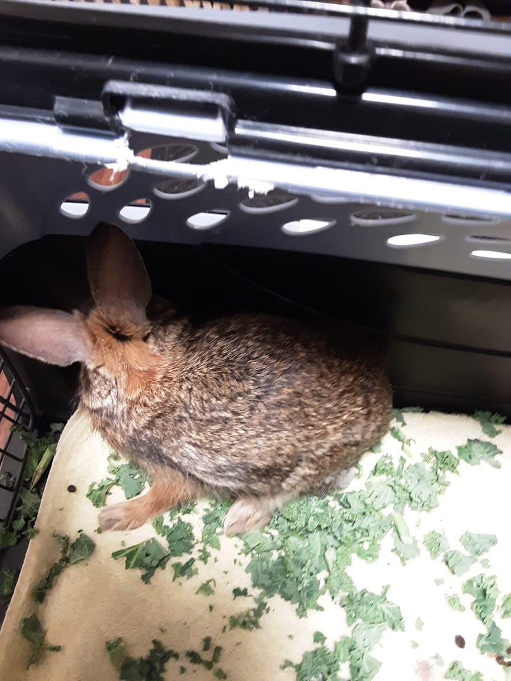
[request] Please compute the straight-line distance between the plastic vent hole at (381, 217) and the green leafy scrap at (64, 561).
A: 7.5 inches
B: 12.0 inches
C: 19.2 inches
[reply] B: 12.0 inches
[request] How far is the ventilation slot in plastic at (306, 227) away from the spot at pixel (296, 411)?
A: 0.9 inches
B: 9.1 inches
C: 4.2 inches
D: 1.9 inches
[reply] C: 4.2 inches
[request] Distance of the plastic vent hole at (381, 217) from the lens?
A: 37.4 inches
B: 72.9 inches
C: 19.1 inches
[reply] C: 19.1 inches
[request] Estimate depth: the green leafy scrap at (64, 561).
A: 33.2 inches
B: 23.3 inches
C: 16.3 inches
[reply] B: 23.3 inches
